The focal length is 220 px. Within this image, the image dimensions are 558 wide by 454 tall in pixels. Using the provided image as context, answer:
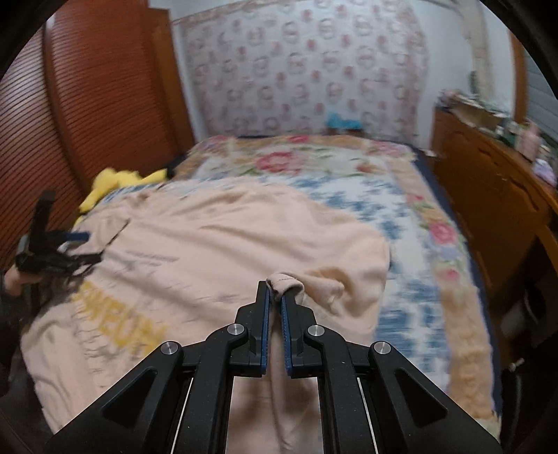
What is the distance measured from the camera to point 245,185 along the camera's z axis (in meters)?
0.33

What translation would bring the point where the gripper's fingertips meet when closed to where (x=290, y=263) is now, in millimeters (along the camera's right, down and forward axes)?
(16, -5, 84)

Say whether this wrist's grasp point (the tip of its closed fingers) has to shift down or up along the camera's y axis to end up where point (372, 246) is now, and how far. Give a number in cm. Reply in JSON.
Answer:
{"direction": "up", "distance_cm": 2.1}

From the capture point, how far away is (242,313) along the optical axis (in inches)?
3.51

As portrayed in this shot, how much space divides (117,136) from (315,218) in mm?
1128

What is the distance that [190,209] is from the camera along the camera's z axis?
315 mm

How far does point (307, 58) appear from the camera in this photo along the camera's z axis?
1394 millimetres

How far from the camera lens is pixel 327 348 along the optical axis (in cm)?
6.5

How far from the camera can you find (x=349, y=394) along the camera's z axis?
44 millimetres

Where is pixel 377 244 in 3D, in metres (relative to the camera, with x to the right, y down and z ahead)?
(0.111, 0.014, 0.208)

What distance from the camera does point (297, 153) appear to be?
1.13 metres

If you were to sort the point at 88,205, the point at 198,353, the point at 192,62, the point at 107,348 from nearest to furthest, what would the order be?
1. the point at 198,353
2. the point at 107,348
3. the point at 88,205
4. the point at 192,62

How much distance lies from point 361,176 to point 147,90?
1287mm

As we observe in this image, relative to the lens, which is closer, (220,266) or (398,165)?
(220,266)

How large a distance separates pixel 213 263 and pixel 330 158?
3.227 ft

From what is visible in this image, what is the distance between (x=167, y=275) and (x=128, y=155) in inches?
41.94

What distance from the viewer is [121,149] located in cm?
86.3

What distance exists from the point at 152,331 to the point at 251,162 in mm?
1037

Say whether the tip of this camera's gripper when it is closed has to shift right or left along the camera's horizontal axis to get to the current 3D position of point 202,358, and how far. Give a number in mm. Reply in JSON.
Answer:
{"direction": "left", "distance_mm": 24}

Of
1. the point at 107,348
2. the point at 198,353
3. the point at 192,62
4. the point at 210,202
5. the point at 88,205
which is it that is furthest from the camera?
the point at 192,62

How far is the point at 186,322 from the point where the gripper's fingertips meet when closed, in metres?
0.11

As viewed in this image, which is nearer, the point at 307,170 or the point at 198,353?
the point at 198,353

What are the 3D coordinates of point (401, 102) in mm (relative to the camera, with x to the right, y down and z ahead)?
(1109, -1110, 1370)

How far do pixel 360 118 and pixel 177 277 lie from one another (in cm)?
196.3

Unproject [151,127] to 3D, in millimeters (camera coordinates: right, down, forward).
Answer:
(-729, -621, 1030)

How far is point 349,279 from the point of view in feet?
0.46
